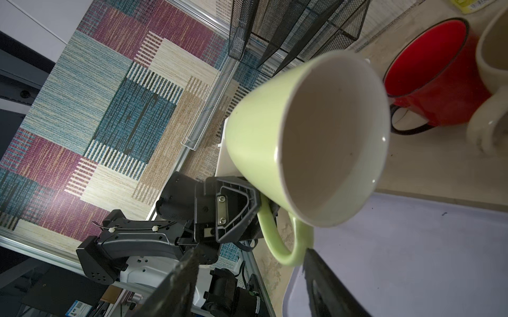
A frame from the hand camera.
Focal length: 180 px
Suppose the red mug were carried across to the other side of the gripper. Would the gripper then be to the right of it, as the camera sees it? yes
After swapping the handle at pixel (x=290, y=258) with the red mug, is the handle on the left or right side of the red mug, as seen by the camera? right
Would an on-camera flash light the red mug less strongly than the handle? yes
